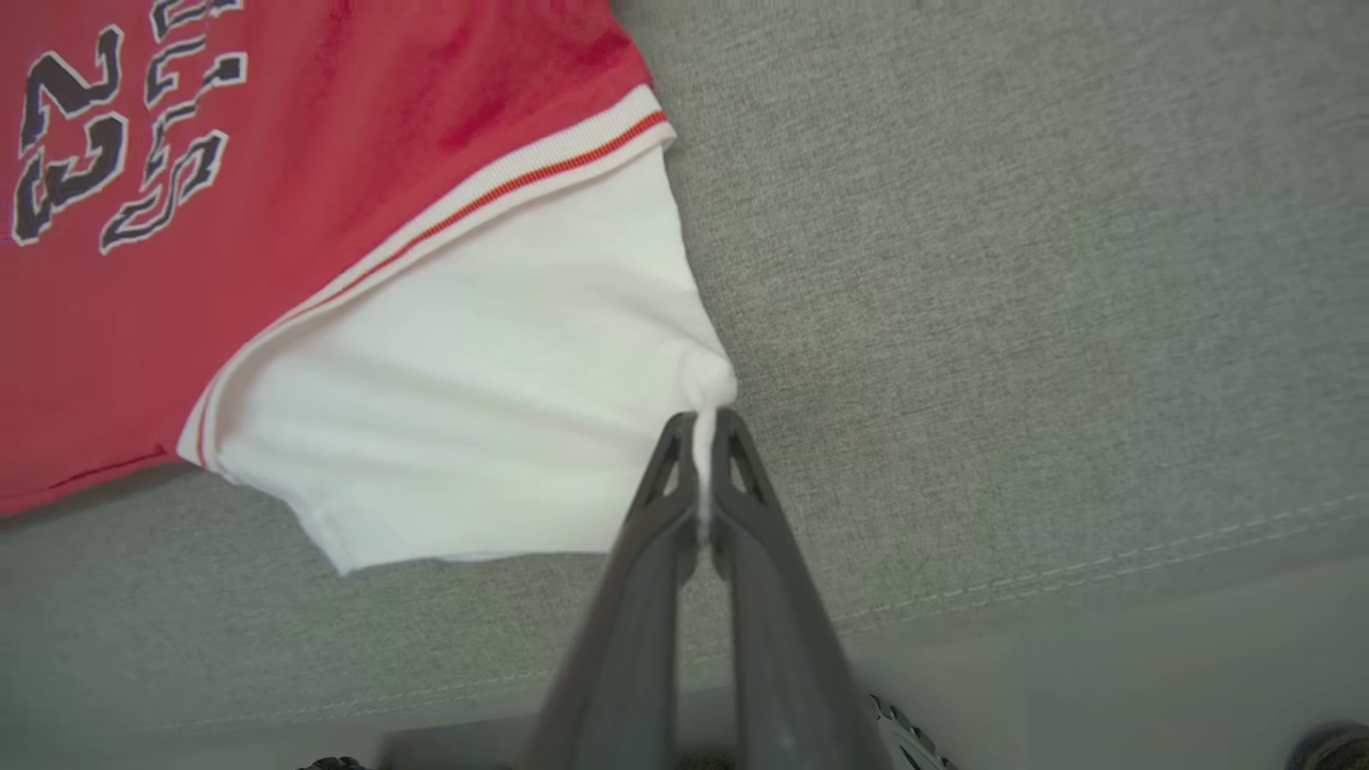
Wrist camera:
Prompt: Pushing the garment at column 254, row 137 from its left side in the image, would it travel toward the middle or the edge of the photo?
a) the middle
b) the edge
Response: a) the middle

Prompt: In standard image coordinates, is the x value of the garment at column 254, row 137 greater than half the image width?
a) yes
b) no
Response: b) no

